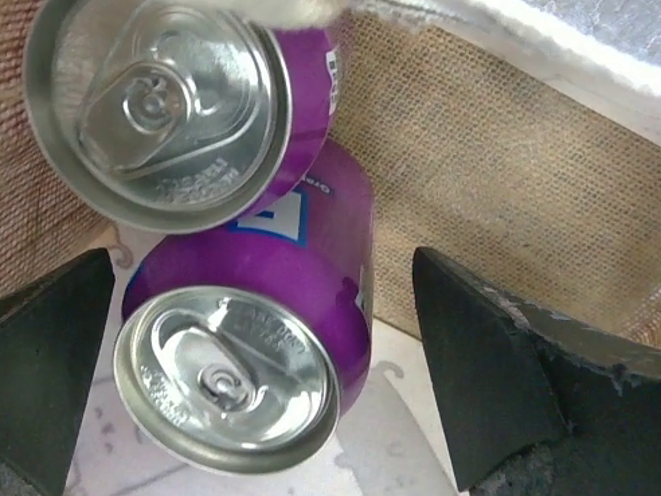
whats the distance gripper tips -> the purple can near <180, 116>
Roughly is fine. Reply in plain English.
The fingertips are 6 cm from the purple can near <180, 116>.

